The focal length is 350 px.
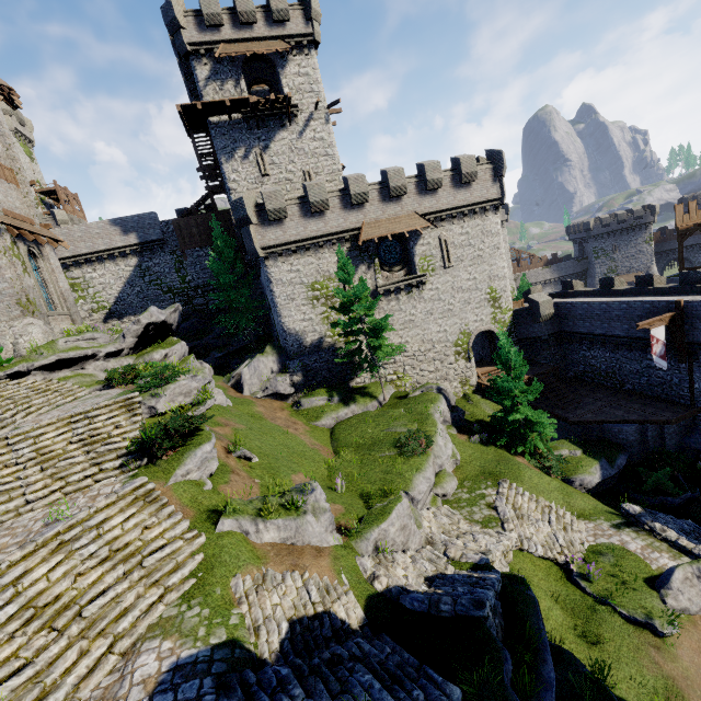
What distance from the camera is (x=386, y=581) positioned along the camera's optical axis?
9.84 m

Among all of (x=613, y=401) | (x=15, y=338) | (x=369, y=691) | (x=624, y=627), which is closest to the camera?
(x=369, y=691)

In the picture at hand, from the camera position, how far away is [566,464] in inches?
815

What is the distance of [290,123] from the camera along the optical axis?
94.4ft

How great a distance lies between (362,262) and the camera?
86.7 ft

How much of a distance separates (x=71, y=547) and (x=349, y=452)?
12709 millimetres

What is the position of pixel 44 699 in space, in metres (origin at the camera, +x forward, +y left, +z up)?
(6.04, 5.27, -6.01)

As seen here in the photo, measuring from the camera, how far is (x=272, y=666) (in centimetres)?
684

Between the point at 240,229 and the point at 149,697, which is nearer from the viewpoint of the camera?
the point at 149,697

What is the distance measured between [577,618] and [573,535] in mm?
4286

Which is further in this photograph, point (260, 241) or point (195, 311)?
point (195, 311)

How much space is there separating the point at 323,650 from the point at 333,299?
70.3ft

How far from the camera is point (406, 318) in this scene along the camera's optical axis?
27.9m

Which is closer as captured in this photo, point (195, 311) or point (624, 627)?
point (624, 627)

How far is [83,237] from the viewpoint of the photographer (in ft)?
106

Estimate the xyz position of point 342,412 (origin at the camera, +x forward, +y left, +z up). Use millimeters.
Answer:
(22969, 538, -4055)

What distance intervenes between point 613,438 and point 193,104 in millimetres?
37113

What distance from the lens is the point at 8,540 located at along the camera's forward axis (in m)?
8.79

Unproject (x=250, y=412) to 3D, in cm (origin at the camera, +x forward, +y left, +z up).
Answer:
(2131, 609, -376)

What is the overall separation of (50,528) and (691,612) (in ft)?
67.6

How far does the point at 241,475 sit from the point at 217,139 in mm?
26642

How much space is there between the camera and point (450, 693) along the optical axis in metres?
6.65

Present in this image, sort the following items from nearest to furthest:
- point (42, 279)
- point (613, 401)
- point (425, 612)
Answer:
1. point (425, 612)
2. point (42, 279)
3. point (613, 401)
